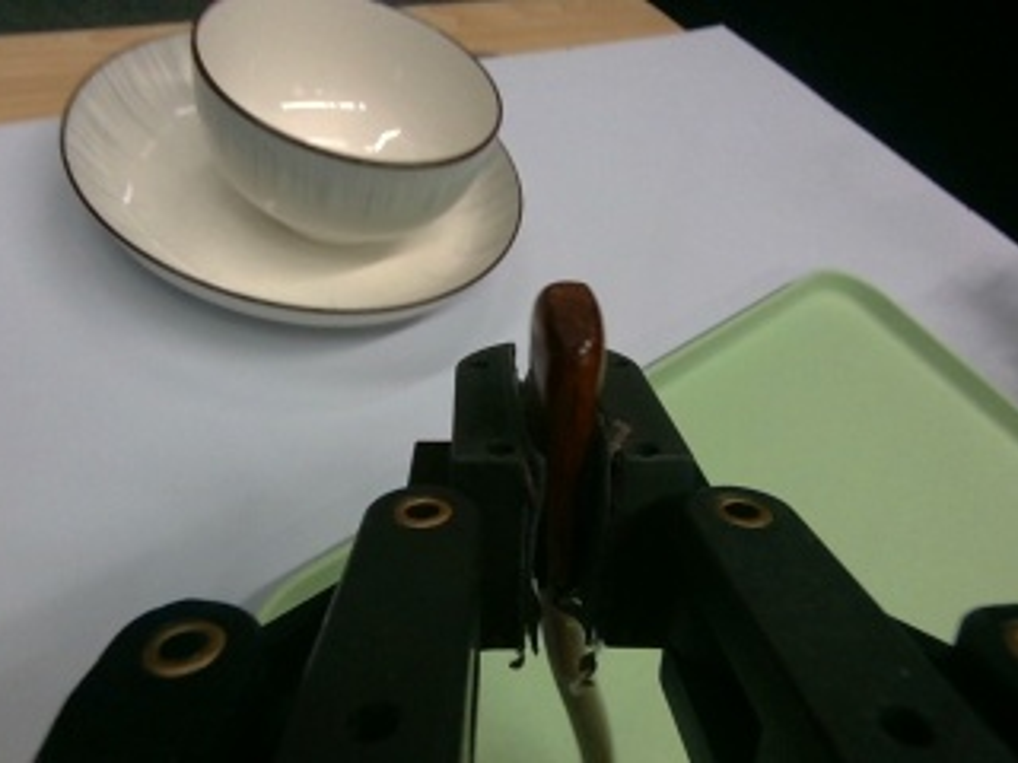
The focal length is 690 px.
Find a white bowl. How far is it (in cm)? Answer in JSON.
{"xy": [348, 103], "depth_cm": 29.3}
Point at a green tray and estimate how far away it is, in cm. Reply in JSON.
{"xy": [835, 414], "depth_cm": 32.4}
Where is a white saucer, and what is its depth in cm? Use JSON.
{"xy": [192, 230], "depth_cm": 26.9}
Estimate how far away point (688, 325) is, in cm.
33.6
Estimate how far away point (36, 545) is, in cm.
19.4
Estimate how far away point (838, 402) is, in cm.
33.0
